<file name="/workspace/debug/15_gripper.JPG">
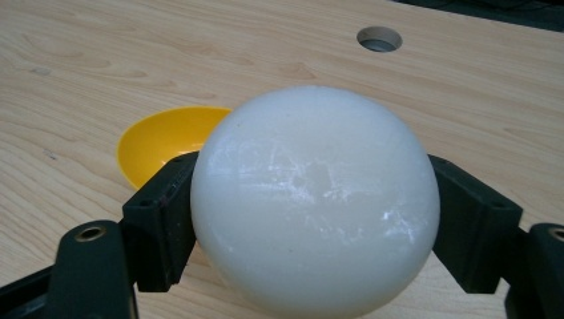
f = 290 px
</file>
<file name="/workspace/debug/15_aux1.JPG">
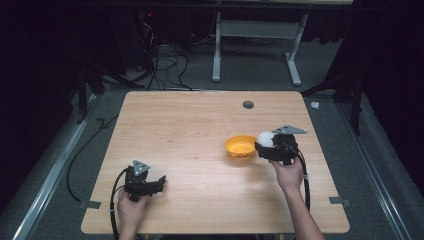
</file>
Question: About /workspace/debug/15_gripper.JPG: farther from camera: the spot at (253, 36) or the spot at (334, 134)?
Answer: spot at (253, 36)

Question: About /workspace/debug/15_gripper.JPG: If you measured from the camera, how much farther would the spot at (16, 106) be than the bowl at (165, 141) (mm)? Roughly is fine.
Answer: 81

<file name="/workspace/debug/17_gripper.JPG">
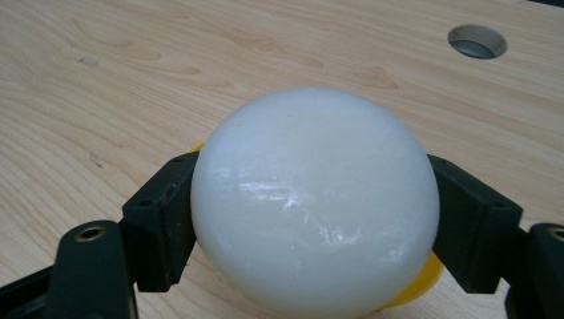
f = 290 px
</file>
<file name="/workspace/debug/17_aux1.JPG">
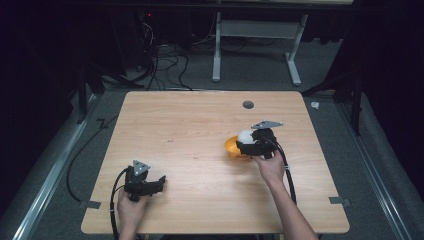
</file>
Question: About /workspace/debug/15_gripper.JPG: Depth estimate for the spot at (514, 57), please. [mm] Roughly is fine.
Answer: 299

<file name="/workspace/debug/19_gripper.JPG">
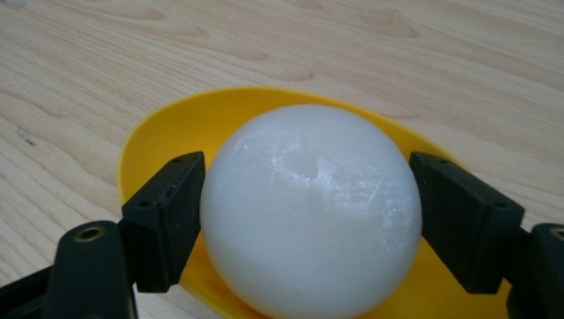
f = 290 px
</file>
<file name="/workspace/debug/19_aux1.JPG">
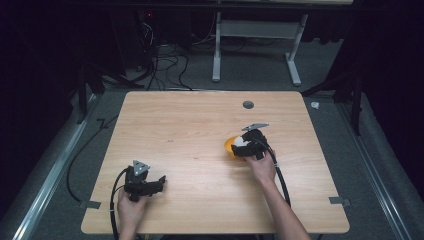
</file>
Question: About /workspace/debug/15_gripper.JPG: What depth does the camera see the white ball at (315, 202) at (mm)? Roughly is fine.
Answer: 67

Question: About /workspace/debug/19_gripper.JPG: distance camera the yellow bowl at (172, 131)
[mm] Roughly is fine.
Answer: 107

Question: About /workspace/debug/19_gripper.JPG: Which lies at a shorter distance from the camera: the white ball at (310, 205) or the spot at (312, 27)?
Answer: white ball at (310, 205)

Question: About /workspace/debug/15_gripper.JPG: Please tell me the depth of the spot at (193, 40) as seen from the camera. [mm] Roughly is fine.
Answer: 328

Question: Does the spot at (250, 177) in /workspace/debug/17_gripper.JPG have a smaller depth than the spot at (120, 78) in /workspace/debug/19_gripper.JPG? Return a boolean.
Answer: True

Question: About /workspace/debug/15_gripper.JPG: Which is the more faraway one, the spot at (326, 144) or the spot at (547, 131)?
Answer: spot at (547, 131)

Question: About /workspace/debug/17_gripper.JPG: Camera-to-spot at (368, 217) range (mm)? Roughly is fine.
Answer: 67

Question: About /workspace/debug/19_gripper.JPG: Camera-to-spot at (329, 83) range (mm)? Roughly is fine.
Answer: 174

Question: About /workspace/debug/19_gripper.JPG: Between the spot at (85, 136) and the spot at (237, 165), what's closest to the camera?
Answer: spot at (237, 165)

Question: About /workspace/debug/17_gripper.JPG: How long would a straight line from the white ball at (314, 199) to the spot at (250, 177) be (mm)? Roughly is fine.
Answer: 16

